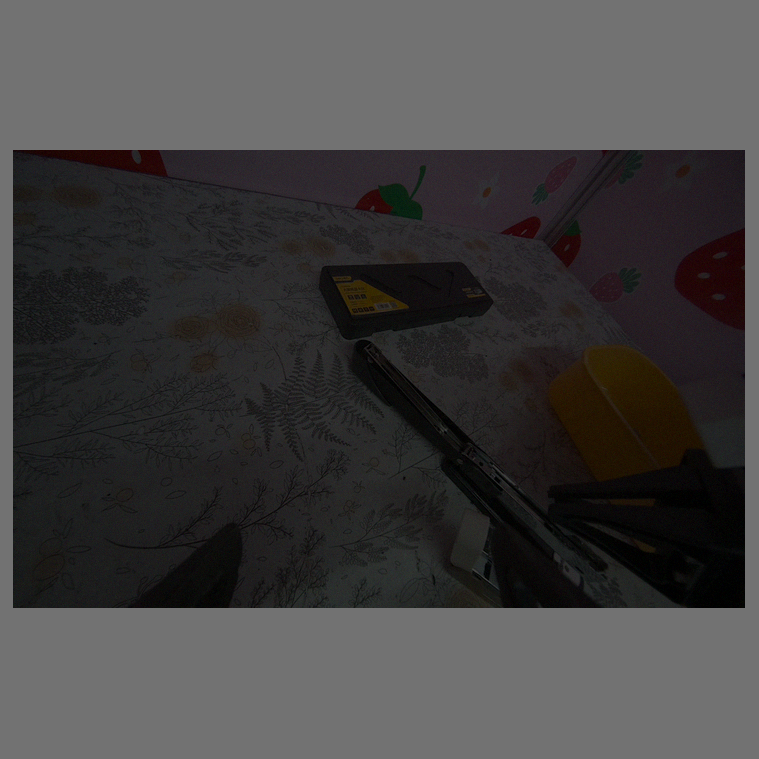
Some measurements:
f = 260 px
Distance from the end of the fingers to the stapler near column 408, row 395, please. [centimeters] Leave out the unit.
16.3

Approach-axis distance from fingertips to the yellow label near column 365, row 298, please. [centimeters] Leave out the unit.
24.8

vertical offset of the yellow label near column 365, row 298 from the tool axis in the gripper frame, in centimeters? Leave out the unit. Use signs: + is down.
-4.3

